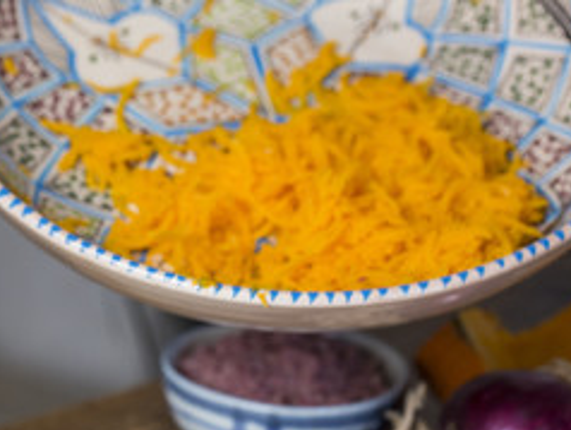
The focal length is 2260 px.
Q1. what is distance of the surface at (317, 61) to the camera
A1. 1.183 m

Q2. what depth is the blue and white patterned bowl at (269, 426) at
A2. 1.128 m

Q3. how about the surface at (464, 49), is it farther than 2 m from the camera
A3. no

Q4. At what distance from the camera does the surface at (344, 128) appear?
A4. 1.130 m

Q5. What's the depth to the surface at (459, 335)?
A5. 1.209 m

Q6. distance the surface at (344, 128) and the blue and white patterned bowl at (269, 426)
A6. 0.154 m

Q7. The surface at (464, 49) from the surface at (459, 335), distance?
A7. 0.151 m

